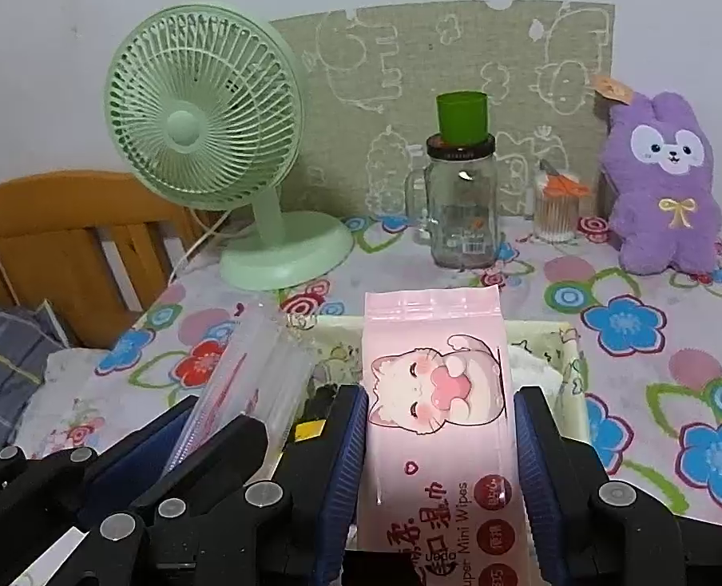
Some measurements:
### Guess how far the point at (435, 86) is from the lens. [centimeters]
The camera sees the point at (435, 86) at a depth of 56.8 cm.

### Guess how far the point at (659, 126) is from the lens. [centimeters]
The camera sees the point at (659, 126) at a depth of 45.7 cm.

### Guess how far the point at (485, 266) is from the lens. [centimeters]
The camera sees the point at (485, 266) at a depth of 53.1 cm.

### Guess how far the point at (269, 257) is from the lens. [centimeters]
The camera sees the point at (269, 257) at a depth of 58.3 cm.

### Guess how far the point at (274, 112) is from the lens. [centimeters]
The camera sees the point at (274, 112) at a depth of 42.1 cm.

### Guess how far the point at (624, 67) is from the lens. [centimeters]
The camera sees the point at (624, 67) at a depth of 48.7 cm.

